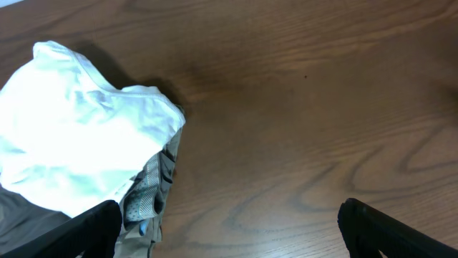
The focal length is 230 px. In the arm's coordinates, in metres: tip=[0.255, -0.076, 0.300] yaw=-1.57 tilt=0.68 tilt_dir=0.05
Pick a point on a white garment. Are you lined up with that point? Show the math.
White garment: pixel (84, 130)
Where the gripper would land if lowered straight down: (237, 188)
Gap right in the picture ≈ -0.205 m
Gap up in the picture ≈ 0.077 m
Picture right, in the arm's axes = (cos(yaw), sin(yaw)) = (cos(-1.57), sin(-1.57)) = (0.001, -1.000)
Picture up, in the arm's axes = (-sin(yaw), cos(yaw)) = (1.000, 0.001)
Move = gap right × picture right + gap up × picture up = -0.205 × (0.001, -1.000) + 0.077 × (1.000, 0.001) = (0.077, 0.205) m
Goal = tip + move = (0.255, -0.076) + (0.077, 0.205) = (0.332, 0.129) m
Length of the move = √(0.077² + 0.205²) = 0.219 m
Lined up (within 0.02 m)? 0.219 ≥ 0.02, so no
